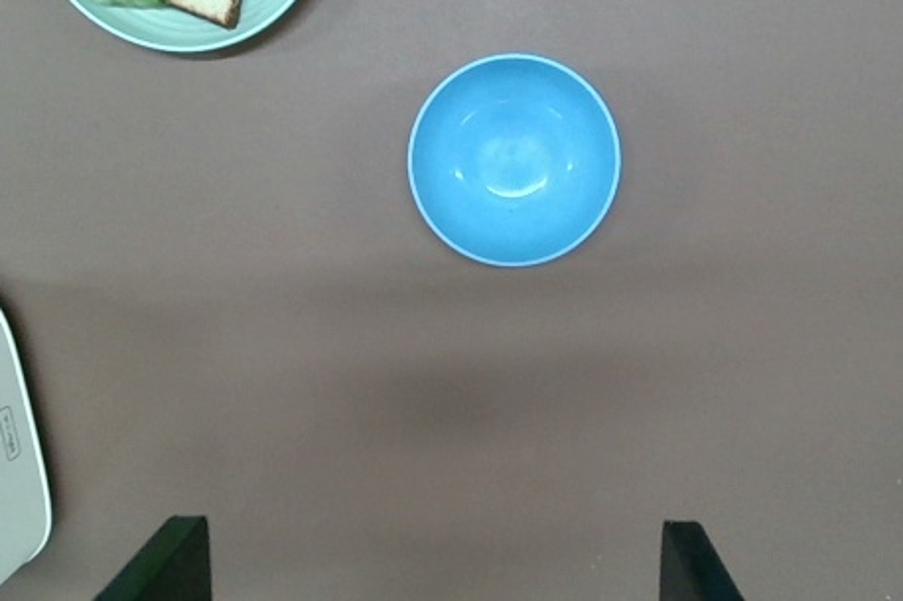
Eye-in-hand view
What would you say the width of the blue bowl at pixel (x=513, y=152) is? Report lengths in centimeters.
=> 13.7 centimeters
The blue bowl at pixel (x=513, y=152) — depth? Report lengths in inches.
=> 20.6 inches
